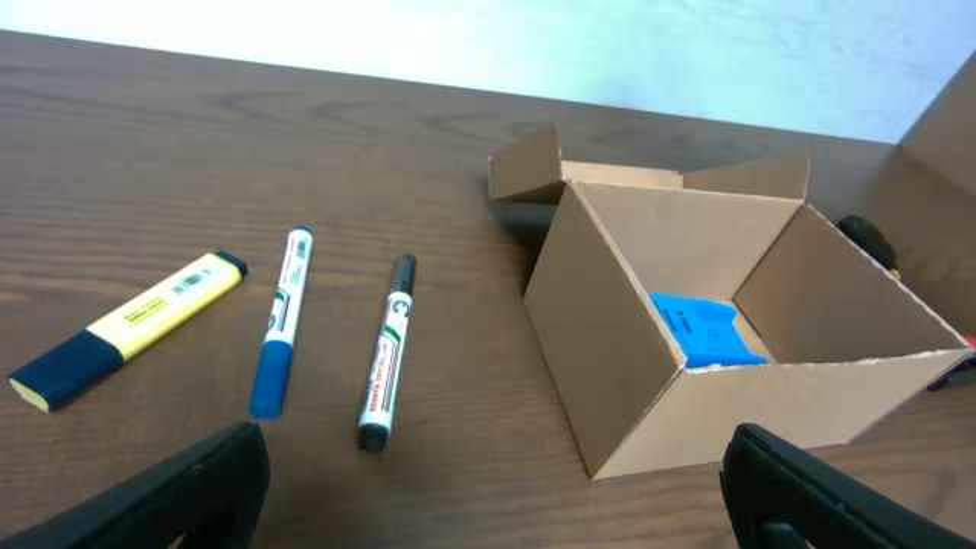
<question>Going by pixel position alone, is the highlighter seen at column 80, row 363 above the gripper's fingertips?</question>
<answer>Yes</answer>
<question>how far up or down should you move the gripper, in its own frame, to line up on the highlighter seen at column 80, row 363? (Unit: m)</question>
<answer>Down 0.064 m</answer>
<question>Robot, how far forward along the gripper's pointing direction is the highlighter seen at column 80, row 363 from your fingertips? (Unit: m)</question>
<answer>Roughly 0.114 m</answer>
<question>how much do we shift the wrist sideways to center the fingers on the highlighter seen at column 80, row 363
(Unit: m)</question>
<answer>Left 0.189 m</answer>
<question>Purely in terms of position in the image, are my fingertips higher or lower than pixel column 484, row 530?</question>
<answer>Higher</answer>
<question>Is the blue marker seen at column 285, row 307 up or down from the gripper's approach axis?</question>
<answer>Down</answer>
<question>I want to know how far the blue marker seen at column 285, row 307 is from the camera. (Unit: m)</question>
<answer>Roughly 0.278 m</answer>
